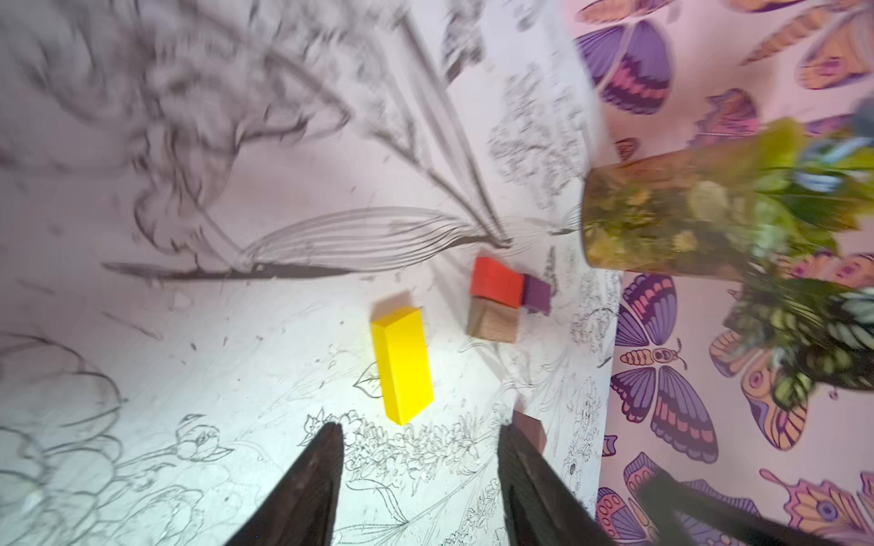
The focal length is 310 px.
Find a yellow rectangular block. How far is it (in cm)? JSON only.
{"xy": [398, 331], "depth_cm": 17.9}
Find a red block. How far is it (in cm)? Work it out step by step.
Position in the image: (499, 285)
Endpoints: (493, 300), (503, 265)
Size in the image = √((503 - 493)² + (300 - 265)²) = 36 px
Physical size ≈ 3.0 cm
Distance = focal length × physical size / size in the image = 310 × 3.0 / 36 = 25.8 cm
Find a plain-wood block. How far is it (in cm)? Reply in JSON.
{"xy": [493, 319], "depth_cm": 25.2}
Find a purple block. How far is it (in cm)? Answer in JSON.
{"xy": [538, 290], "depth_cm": 31.2}
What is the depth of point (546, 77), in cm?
33.9
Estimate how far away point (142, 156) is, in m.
0.108
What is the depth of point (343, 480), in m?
0.174
